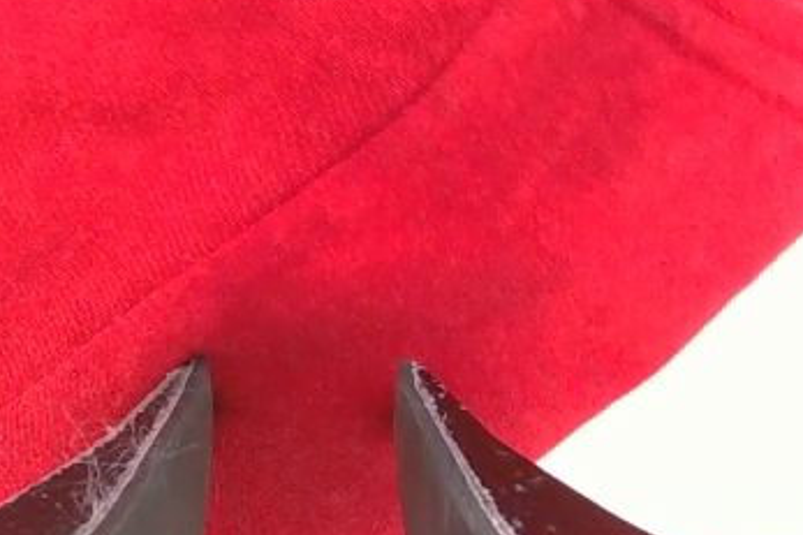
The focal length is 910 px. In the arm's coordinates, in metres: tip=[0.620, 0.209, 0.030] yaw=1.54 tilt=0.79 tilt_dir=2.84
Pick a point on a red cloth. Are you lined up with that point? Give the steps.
Red cloth: at (40, 54)
Spot straight below the gripper: (296, 388)
Error right in the picture ~ -0.039 m
Error up in the picture ~ 0.055 m
Picture right, in the arm's axes = (cos(yaw), sin(yaw)) = (cos(1.54), sin(1.54)) = (0.031, 1.000)
Picture up, in the arm's axes = (-sin(yaw), cos(yaw)) = (-1.000, 0.031)
Move = error right * picture right + error up * picture up = -0.039 * (0.031, 1.000) + 0.055 * (-1.000, 0.031) = (-0.056, -0.037) m
Goal = tip + move = (0.620, 0.209) + (-0.056, -0.037) = (0.564, 0.172) m
Length of the move = sqrt((-0.056)**2 + (-0.037)**2) = 0.067 m
Lined up (within 0.02 m)? 0.067 >= 0.02, so no
